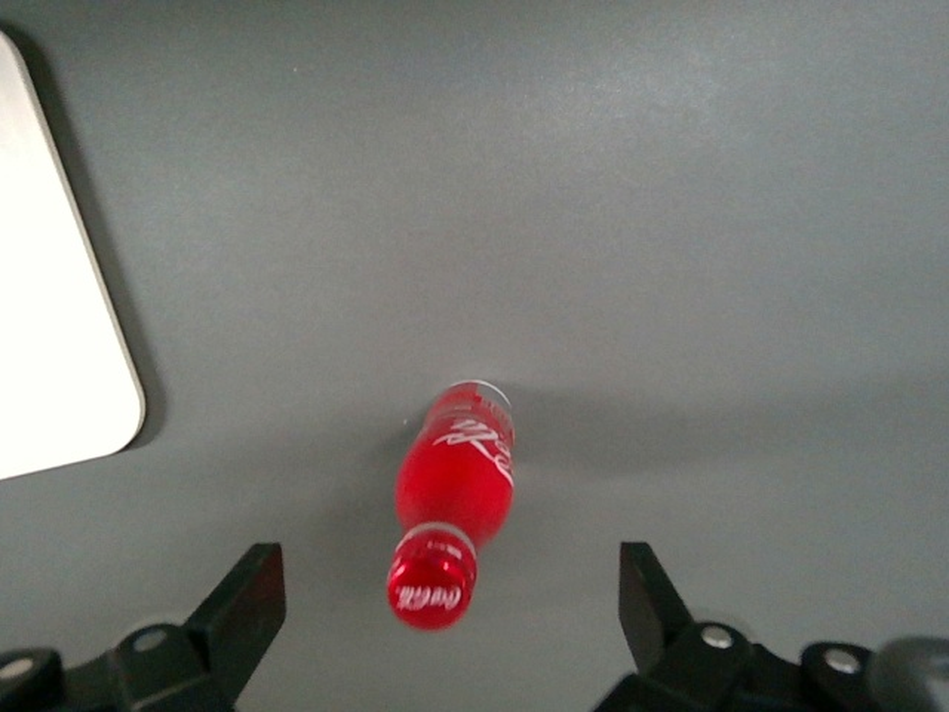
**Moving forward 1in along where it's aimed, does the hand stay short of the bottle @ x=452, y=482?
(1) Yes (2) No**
(1) Yes

